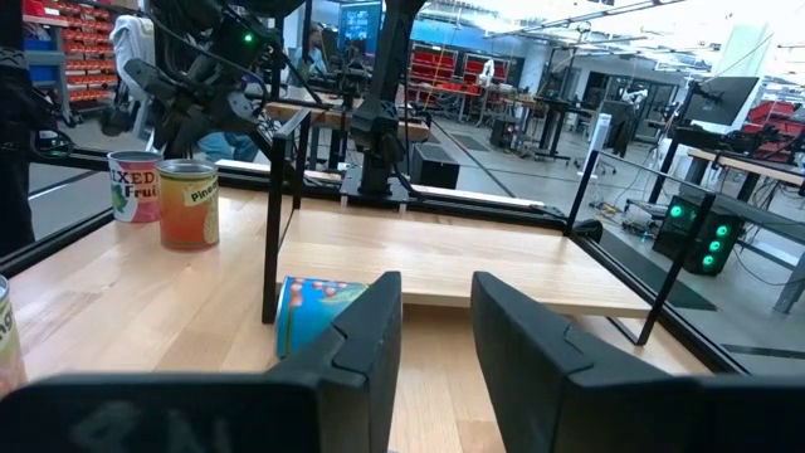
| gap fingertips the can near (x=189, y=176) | 438 millimeters |
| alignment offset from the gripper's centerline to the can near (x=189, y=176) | left 253 millimeters, then down 51 millimeters |
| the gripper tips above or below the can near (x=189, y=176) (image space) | below |
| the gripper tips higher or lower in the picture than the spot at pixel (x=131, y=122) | lower |
